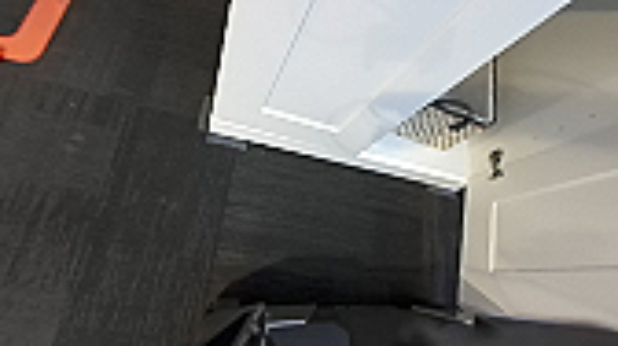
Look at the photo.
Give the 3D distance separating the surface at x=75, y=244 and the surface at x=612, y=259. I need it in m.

It comes to 1.113 meters.

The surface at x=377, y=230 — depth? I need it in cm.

About 94.9 centimeters.

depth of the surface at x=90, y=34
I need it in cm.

The camera is 83.5 centimeters from the surface at x=90, y=34.

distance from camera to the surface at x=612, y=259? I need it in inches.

Estimated at 26.0 inches.

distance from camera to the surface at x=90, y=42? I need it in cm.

Around 83.0 centimeters.

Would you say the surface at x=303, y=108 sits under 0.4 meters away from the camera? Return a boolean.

false

